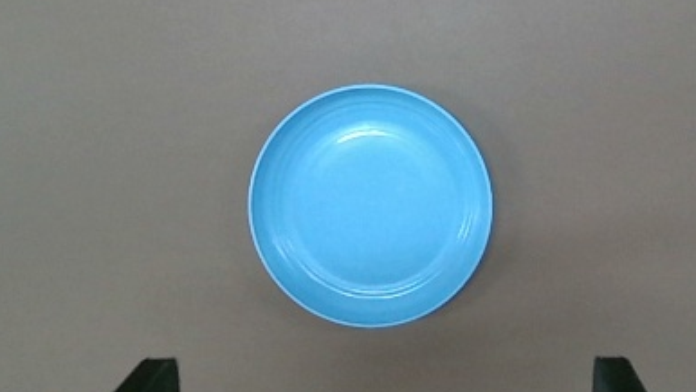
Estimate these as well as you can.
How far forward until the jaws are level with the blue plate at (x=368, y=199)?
41.5 centimeters
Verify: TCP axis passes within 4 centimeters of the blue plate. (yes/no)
No
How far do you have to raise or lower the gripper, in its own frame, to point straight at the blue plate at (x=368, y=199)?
Down: 5.1 centimeters
